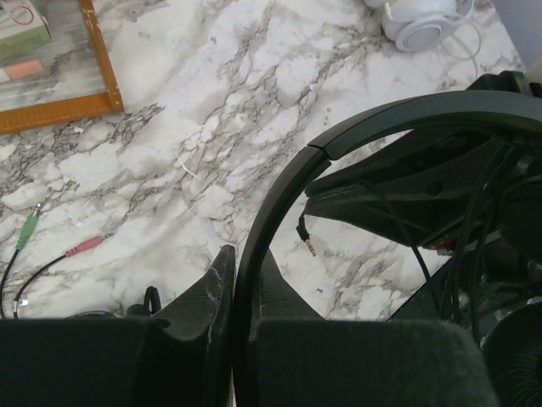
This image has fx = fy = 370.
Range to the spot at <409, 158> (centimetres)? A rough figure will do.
21 cm

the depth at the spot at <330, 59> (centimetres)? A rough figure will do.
49 cm

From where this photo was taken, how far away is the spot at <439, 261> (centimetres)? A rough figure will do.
52 cm

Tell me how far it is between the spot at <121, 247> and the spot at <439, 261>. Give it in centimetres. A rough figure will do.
42 cm

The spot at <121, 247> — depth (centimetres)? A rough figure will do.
38 cm

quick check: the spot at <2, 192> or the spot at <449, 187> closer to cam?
the spot at <449, 187>

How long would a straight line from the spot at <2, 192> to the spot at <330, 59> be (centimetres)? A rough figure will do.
41 cm

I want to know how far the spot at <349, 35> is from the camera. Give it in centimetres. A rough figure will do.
50 cm

